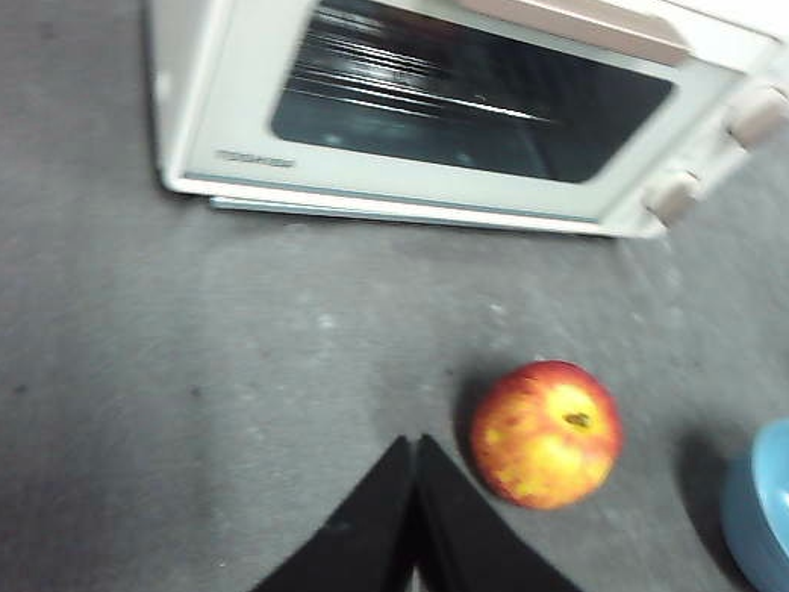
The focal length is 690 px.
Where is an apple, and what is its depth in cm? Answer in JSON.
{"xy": [547, 430], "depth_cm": 33.9}
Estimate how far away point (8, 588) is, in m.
0.260
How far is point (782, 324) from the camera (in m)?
0.599
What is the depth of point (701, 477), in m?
0.454
